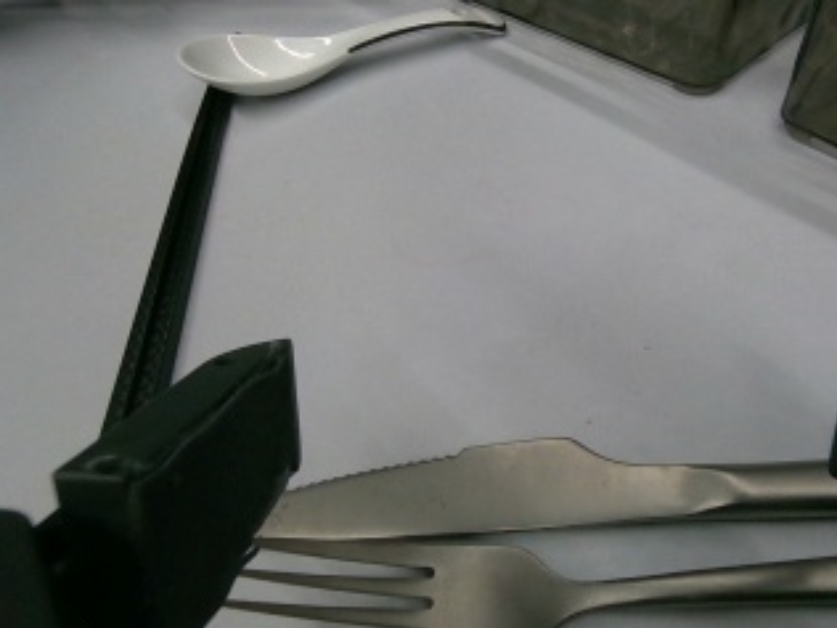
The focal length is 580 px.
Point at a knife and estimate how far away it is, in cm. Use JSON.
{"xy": [531, 483], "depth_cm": 12.8}
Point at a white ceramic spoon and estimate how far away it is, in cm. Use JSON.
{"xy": [255, 64], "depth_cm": 24.1}
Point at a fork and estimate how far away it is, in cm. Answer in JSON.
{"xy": [491, 592], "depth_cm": 11.4}
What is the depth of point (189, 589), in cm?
6.1
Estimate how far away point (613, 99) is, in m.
0.212
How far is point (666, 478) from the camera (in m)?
0.124
